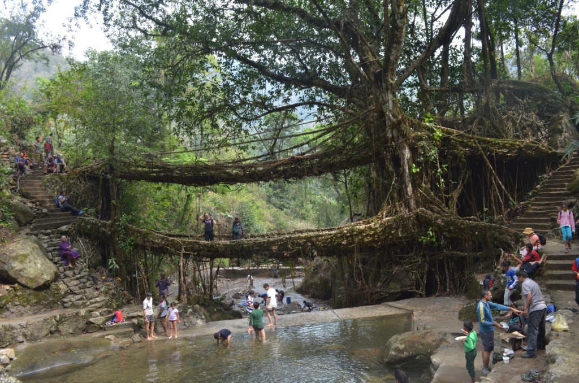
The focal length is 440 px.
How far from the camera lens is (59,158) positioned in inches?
715

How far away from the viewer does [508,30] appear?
1600cm

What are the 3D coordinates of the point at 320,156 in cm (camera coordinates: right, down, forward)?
(92, -104, 1280)

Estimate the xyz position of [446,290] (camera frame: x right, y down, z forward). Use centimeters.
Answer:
(441, 279, 1225)

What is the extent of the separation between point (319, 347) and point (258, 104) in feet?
29.0

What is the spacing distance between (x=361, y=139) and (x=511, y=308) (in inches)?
285

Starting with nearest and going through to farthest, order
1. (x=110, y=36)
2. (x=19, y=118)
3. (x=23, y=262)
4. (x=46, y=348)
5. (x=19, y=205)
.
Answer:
(x=46, y=348)
(x=23, y=262)
(x=19, y=205)
(x=110, y=36)
(x=19, y=118)

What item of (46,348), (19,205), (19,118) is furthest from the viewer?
(19,118)

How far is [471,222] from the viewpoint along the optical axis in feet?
37.7

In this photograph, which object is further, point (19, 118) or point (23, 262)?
point (19, 118)

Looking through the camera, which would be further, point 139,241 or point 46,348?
point 139,241

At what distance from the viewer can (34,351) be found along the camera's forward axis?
9.85m

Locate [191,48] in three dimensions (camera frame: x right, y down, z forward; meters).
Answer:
(-3.22, -4.68, 14.31)

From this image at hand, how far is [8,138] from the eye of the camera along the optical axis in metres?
18.4

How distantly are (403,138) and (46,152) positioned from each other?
15432 millimetres

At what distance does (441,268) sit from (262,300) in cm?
867

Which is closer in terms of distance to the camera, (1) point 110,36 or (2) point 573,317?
(2) point 573,317

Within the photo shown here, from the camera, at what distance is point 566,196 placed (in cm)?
1205

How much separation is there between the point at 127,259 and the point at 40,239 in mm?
2801

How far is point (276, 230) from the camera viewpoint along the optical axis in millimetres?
32625

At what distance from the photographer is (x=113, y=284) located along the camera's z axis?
545 inches

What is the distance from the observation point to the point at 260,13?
46.7 ft

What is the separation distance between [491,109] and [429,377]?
968cm
